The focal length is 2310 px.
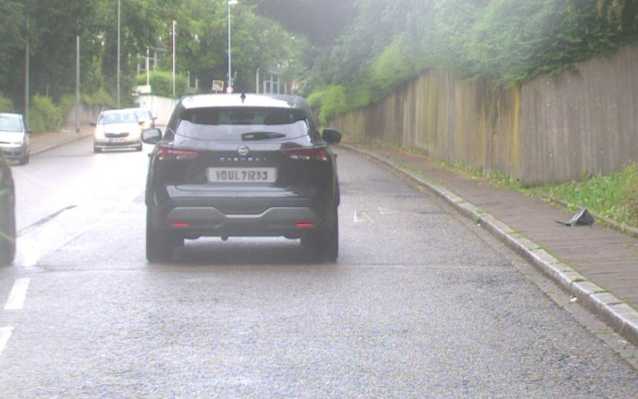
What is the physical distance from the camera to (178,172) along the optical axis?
2068cm

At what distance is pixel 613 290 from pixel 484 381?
5013mm

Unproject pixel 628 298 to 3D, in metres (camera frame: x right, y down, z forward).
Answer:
(2.28, 0.72, 17.04)

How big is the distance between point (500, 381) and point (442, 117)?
174 feet

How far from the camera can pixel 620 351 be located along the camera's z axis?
14.3 meters

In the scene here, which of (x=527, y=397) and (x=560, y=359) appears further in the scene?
(x=560, y=359)

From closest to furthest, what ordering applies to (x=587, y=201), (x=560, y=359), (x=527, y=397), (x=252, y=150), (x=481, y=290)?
(x=527, y=397) < (x=560, y=359) < (x=481, y=290) < (x=252, y=150) < (x=587, y=201)

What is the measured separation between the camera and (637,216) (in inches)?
1013

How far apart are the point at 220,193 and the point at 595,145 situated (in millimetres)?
17701

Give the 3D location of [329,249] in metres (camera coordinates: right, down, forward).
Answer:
(0.10, 0.45, 21.12)

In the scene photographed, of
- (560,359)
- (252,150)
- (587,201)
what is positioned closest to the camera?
(560,359)

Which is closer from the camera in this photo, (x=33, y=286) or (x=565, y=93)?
(x=33, y=286)

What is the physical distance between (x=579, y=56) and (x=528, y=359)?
2445cm

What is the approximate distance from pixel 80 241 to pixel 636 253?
6659mm

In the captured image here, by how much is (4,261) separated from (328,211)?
3.11m

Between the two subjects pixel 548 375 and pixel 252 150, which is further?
pixel 252 150

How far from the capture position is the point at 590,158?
37.7m

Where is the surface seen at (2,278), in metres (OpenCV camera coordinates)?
(-2.65, 0.66, 19.37)

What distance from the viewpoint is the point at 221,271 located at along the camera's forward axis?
68.5 ft

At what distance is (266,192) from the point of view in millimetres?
20706

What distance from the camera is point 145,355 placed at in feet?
46.2

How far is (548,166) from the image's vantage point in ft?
124

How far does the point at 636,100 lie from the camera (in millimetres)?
37736
